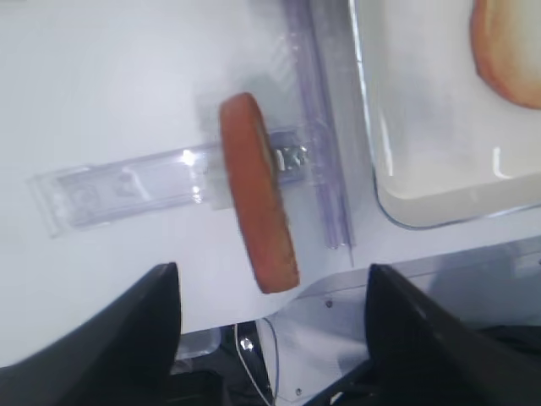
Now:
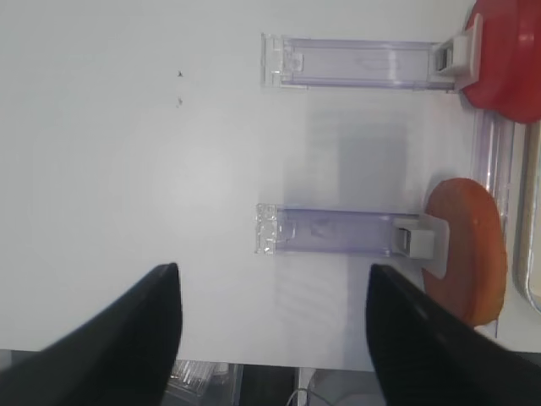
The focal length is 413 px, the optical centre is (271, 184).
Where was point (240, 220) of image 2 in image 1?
[21, 202]
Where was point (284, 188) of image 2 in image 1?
[58, 148]
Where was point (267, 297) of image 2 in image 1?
[94, 278]
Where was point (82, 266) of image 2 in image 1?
out of view
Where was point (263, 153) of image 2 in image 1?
[11, 110]
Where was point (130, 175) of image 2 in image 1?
out of view
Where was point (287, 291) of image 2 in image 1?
[115, 266]
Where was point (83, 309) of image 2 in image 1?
out of view
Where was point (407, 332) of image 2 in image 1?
on the gripper
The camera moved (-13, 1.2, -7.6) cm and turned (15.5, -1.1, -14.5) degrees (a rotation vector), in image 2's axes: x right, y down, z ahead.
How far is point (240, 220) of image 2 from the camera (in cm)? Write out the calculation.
Same point in image 1: (21, 202)
Lens distortion: small
Corrected for the turn = (21, 202) rotated by (-15.5, 1.1, 14.5) degrees = (14, 251)
Disparity in x = 14 - 240 = -226 px
Pixels from centre = 14 - 271 = -257 px
Depth = (focal length × move right - pixels from centre × move ahead) / disparity = (413 × (-13) - (-257) × (-7.6)) / (-226) = (-5369 - 1953.2) / (-226) = -7322.2 / (-226) = 32.4 cm
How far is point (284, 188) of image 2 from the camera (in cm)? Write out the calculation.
Same point in image 1: (58, 148)
Lens distortion: small
Corrected for the turn = (58, 148) rotated by (-15.5, 1.1, 14.5) degrees = (70, 208)
Disparity in x = 70 - 284 = -214 px
Pixels from centre = 70 - 271 = -201 px
Depth = (focal length × move right - pixels from centre × move ahead) / disparity = (413 × (-13) - (-201) × (-7.6)) / (-214) = (-5369 - 1527.6) / (-214) = -6896.6 / (-214) = 32.2 cm
